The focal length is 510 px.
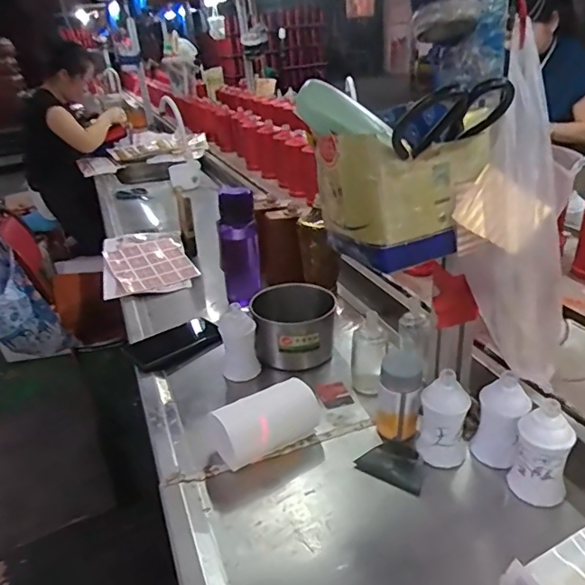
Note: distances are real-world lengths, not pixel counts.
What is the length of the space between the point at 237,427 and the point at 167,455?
0.320 feet

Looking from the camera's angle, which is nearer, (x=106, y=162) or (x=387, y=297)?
(x=387, y=297)

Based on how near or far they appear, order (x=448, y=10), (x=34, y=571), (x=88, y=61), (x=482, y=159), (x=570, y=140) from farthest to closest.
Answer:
(x=88, y=61) > (x=570, y=140) > (x=34, y=571) > (x=482, y=159) > (x=448, y=10)

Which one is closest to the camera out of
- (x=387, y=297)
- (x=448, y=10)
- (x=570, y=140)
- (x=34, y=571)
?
(x=448, y=10)

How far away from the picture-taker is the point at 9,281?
1.226 m

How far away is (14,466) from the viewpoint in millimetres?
1596

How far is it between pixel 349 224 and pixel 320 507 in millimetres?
320

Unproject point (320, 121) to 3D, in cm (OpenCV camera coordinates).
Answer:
(3.1, -18.4, 55.3)

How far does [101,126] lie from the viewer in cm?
231.4

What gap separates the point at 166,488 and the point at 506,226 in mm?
475

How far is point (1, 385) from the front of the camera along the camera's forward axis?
206.2 centimetres

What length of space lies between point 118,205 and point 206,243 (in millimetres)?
348

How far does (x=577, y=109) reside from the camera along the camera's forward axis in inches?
71.01

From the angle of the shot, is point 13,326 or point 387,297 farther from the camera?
point 13,326

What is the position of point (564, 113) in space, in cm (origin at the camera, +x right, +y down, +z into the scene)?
(97.8, -64.4, 184.6)

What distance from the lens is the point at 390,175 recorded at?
1.551 ft

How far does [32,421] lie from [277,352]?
4.946ft

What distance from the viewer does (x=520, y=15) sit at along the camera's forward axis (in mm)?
452

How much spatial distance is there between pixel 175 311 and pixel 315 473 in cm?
56.3

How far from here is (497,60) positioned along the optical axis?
51.4 centimetres

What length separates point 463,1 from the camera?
0.446 metres

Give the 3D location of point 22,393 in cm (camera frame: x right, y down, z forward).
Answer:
(-108.1, 40.2, 205.2)
